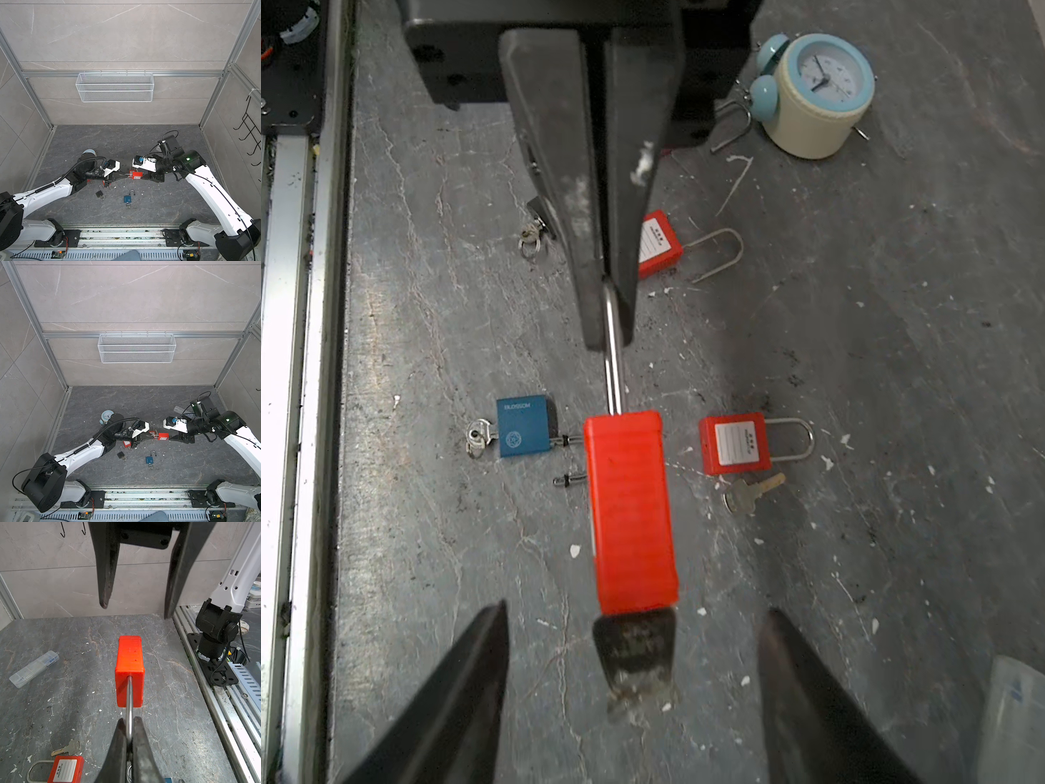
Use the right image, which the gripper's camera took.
* **camera-to-red padlock @ 631,513 distance:** 5in
